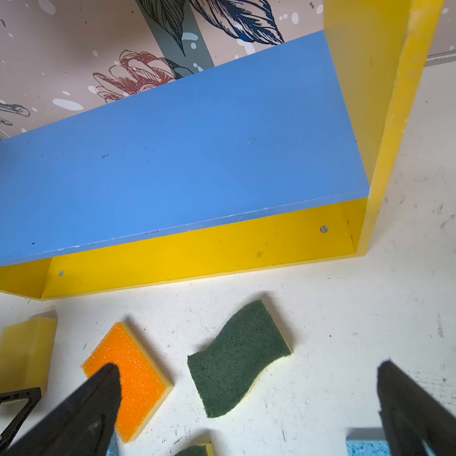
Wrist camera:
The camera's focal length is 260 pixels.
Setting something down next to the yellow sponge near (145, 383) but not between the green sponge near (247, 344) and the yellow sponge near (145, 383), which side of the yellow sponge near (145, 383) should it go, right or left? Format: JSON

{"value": "left"}

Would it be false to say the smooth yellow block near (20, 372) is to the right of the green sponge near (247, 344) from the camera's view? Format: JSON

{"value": "yes"}

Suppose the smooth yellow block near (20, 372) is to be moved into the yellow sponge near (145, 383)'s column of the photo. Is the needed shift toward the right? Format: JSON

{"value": "yes"}

